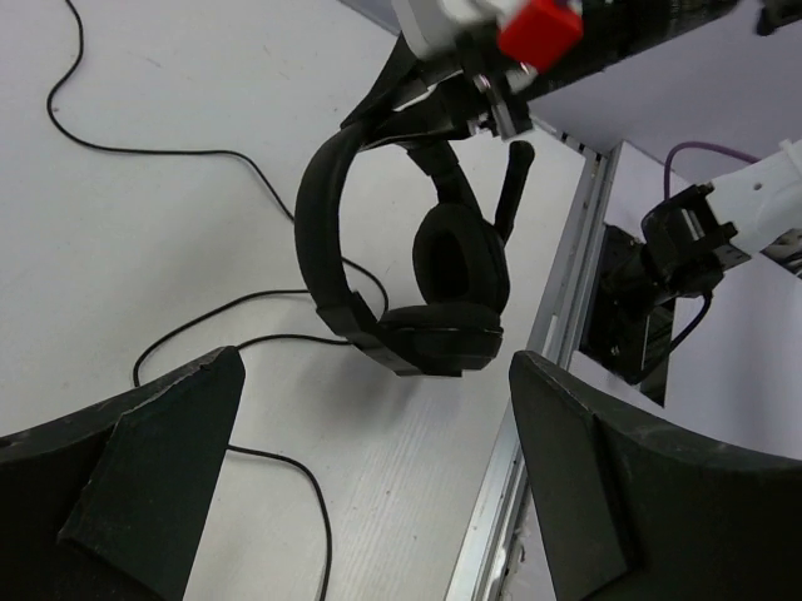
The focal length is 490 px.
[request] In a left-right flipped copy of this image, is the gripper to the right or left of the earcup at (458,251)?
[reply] right
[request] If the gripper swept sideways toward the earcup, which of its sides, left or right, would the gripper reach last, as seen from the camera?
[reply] right
